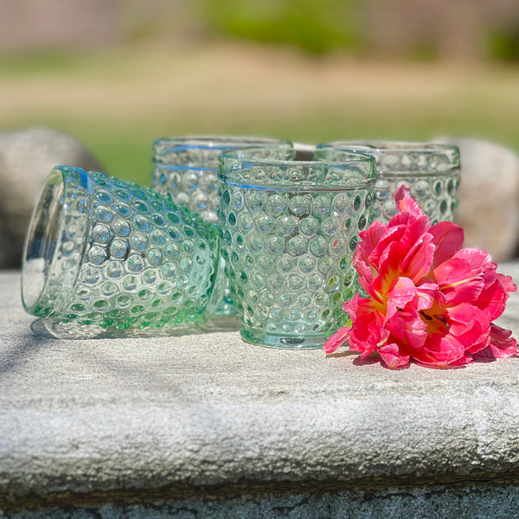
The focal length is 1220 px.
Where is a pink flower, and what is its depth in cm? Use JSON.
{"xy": [425, 295], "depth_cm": 60.7}
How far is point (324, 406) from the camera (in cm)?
58.1
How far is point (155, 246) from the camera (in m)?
0.651
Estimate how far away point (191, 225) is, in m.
0.674
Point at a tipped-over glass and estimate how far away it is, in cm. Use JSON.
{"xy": [115, 259], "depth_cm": 64.2}
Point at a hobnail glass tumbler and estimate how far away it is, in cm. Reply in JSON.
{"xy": [291, 241], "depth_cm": 62.6}
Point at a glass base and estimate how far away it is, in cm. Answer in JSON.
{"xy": [283, 340], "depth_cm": 65.0}
